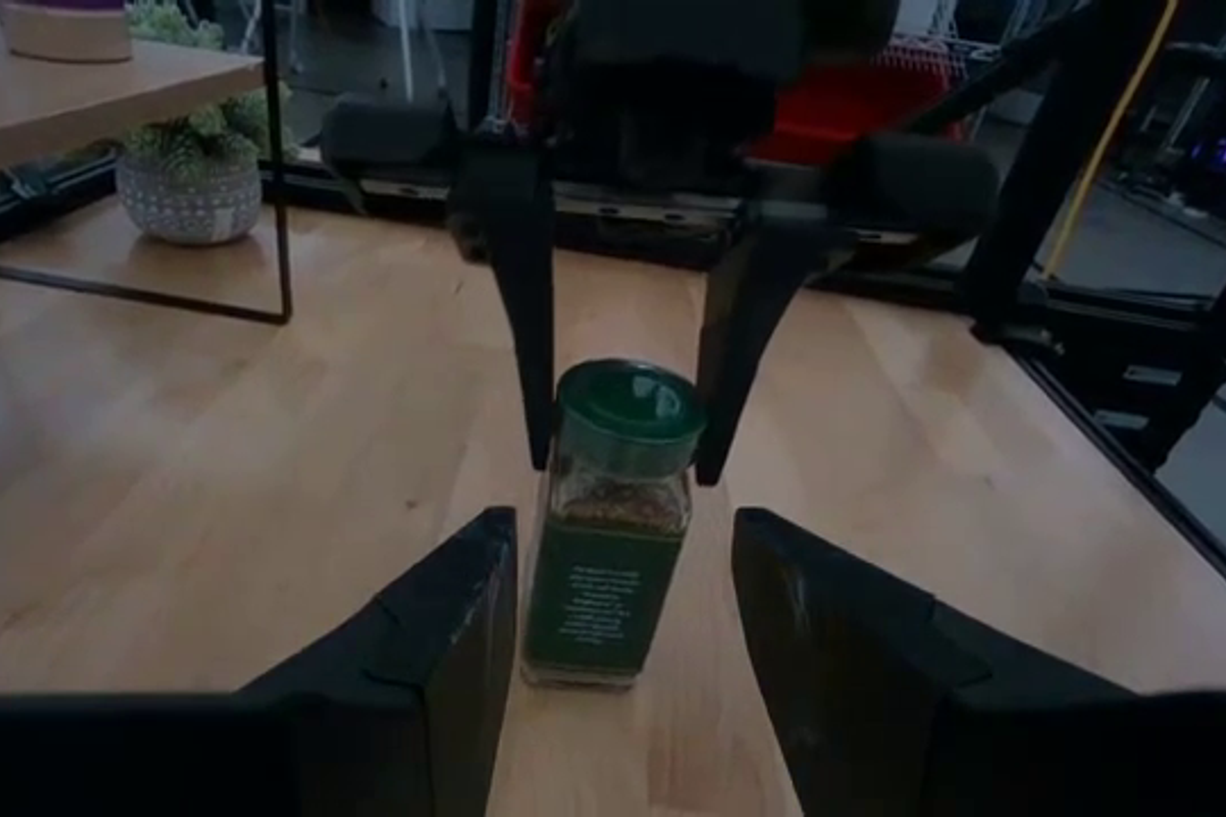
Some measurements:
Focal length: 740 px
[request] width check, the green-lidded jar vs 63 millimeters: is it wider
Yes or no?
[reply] No.
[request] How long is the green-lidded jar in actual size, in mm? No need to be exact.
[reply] 104 millimeters.
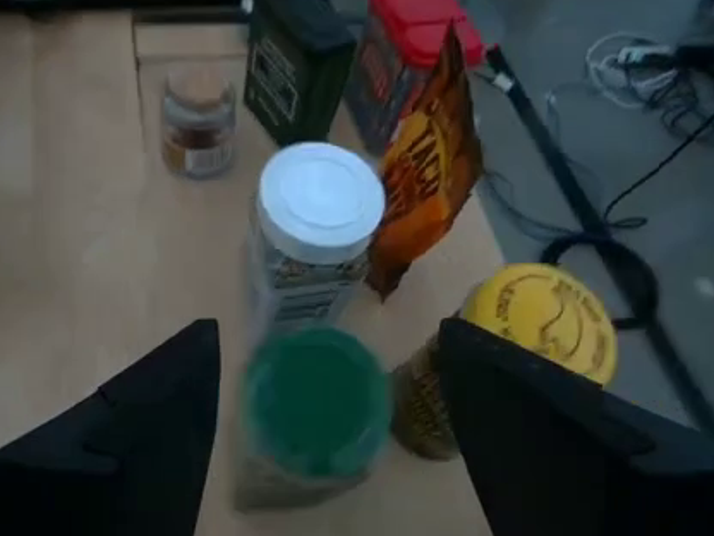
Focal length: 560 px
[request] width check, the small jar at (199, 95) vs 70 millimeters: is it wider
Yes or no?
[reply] No.
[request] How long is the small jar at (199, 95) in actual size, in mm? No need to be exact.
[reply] 61 millimeters.
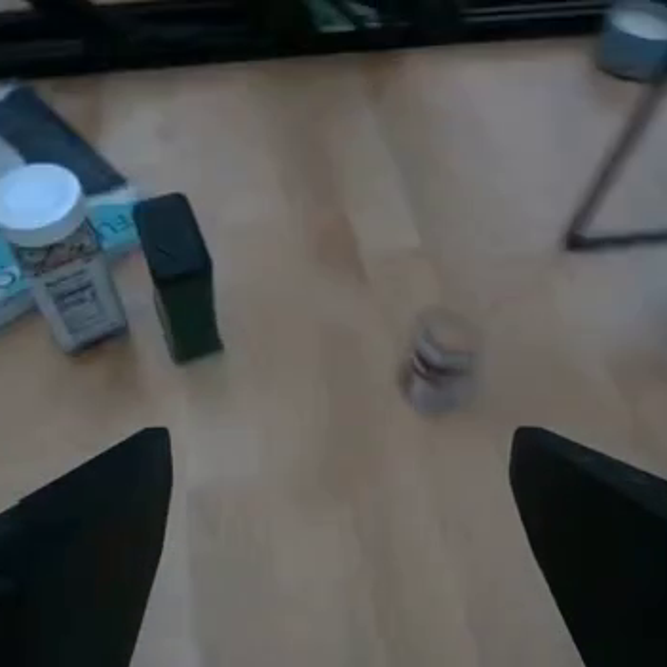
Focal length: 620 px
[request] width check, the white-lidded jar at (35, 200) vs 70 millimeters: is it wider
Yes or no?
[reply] No.
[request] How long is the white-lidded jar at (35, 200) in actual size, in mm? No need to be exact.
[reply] 108 millimeters.
